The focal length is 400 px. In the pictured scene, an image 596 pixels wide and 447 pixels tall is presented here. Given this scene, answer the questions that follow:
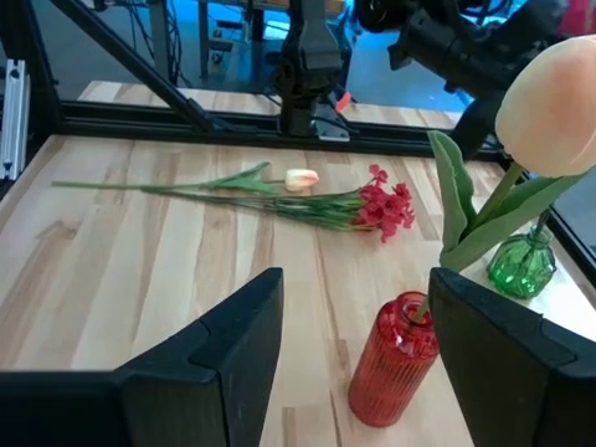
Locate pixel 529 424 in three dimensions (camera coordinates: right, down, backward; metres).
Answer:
(0.038, 0.033, -0.063)

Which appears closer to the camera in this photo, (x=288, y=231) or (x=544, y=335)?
(x=544, y=335)

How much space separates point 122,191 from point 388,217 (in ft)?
1.12

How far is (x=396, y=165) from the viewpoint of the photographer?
649 millimetres

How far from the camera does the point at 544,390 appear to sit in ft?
0.19

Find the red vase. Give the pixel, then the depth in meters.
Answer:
(391, 361), 0.280 meters

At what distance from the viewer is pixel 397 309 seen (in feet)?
0.93

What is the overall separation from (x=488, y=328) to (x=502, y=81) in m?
0.34

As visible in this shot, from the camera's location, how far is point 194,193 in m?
0.55

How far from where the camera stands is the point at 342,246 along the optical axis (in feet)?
1.63

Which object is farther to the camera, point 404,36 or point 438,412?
point 404,36

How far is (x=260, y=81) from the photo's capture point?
8.400 ft

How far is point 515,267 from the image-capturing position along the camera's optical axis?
0.45 meters

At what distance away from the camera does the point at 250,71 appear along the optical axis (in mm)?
2647

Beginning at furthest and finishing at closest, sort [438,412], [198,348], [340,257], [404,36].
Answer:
[340,257] > [404,36] > [438,412] > [198,348]

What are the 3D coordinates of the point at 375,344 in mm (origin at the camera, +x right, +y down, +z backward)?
(57, 88, -289)

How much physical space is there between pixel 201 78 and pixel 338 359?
245.3 centimetres

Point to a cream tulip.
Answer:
(579, 85)

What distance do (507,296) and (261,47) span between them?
276.4 cm
